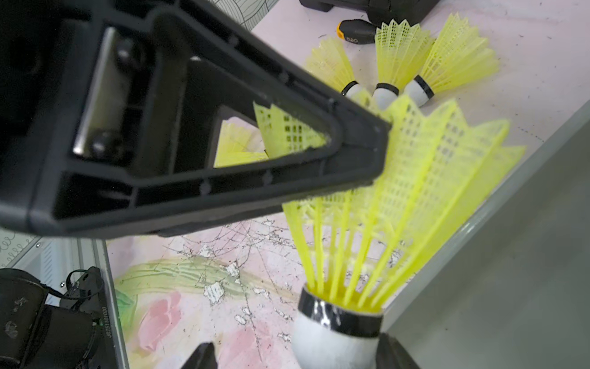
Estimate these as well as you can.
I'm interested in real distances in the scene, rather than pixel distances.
**Please estimate how far point (244, 202) lies from point (521, 99).**
around 301 mm

**Estimate how far from the lens point (521, 99) is.**
around 270 mm

**Does point (574, 77) appear closer to the camera than point (170, 289) in this picture?**
yes

**Is it the case that point (573, 58) is closer to the camera than point (543, 333)?**
no

**Estimate how far from the lens point (516, 19) is.**
around 311 mm

**i need the depth for point (244, 202)**
around 74 mm

**Straight-line distance, point (573, 58) to point (516, 19)?**
around 72 mm

